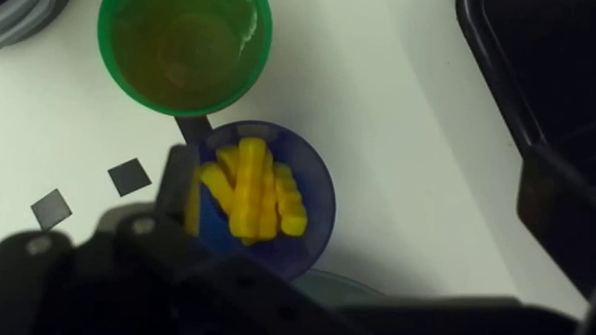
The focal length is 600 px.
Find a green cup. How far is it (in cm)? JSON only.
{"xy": [185, 11], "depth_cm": 34.1}
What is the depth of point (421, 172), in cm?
34.8
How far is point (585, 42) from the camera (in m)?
0.35
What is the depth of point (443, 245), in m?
0.34
